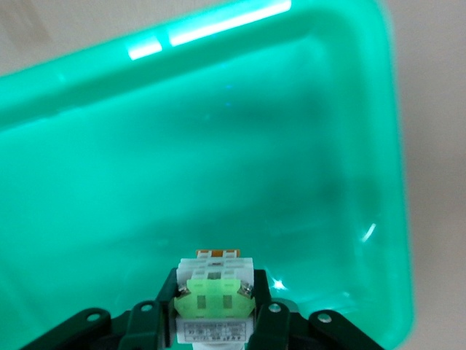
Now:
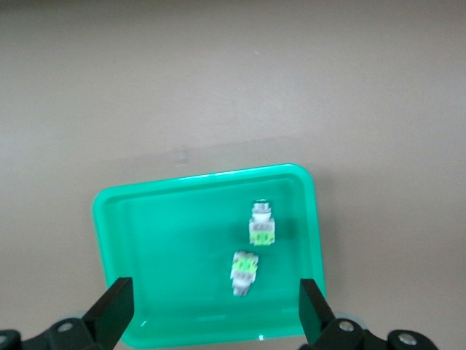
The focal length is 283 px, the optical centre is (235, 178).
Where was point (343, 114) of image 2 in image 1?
out of view
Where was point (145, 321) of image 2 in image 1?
out of view
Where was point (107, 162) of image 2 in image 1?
out of view
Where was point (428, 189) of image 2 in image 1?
out of view
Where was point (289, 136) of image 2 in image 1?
out of view
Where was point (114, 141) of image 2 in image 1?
out of view
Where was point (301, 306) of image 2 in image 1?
on the gripper
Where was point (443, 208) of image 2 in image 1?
out of view
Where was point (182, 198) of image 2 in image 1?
[66, 150]
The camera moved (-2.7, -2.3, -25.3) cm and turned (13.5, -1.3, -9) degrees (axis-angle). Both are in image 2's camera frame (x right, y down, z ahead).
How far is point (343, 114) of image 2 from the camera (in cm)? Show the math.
Same point in image 1: out of view, so can't triangulate
Estimated depth ≈ 41.7 cm
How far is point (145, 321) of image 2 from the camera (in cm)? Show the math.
Same point in image 1: out of view, so can't triangulate
Estimated depth ≈ 47.7 cm
